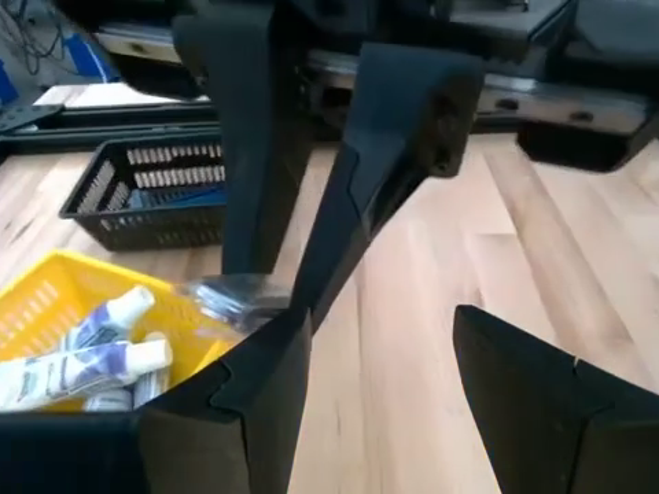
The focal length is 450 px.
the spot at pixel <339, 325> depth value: 31.2 centimetres
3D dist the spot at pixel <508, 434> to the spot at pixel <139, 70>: 16.9 centimetres
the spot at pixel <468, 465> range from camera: 23.9 centimetres
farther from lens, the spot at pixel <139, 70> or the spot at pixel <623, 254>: the spot at pixel <623, 254>
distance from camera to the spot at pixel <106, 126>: 51.6 centimetres
